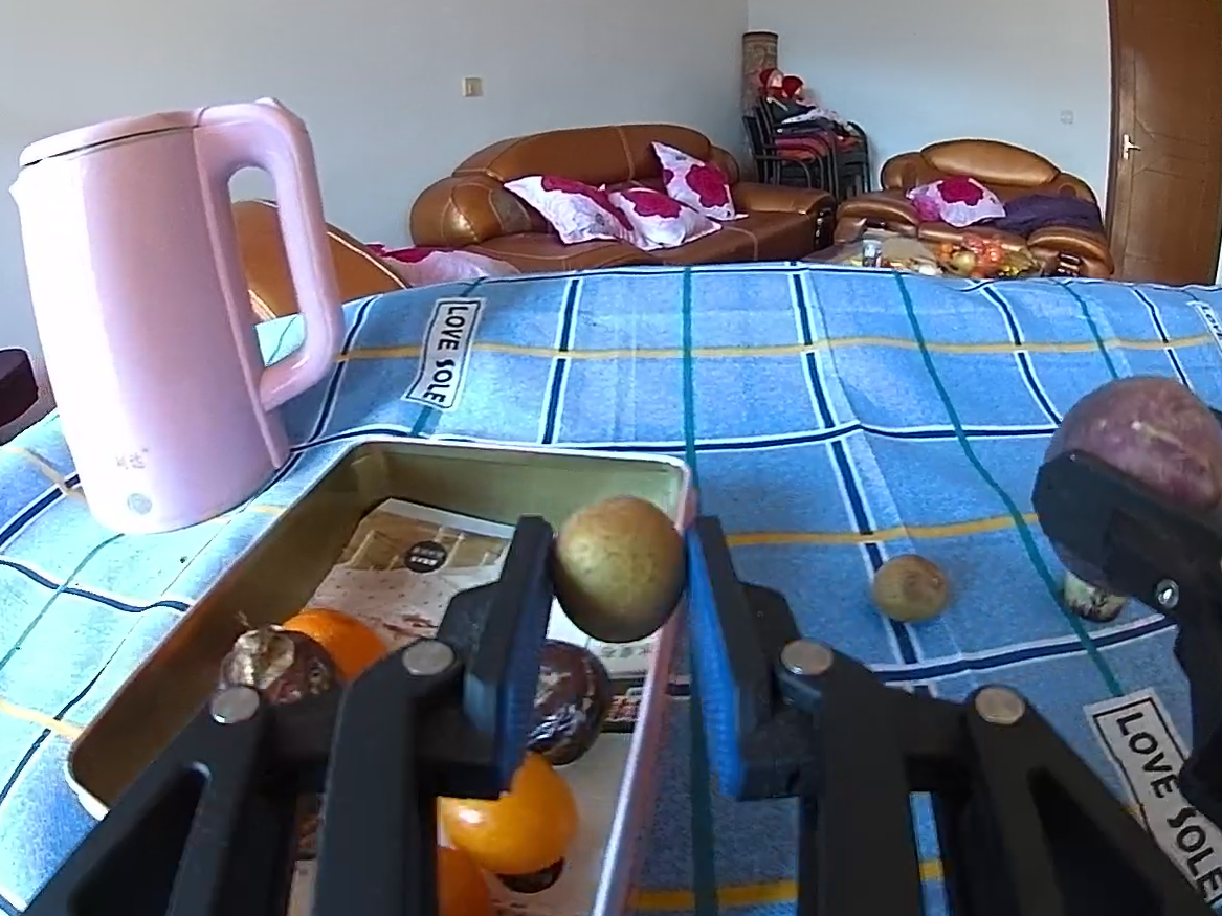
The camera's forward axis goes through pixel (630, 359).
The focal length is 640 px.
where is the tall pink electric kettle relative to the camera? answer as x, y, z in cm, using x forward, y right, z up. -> [26.9, -23.0, -0.9]
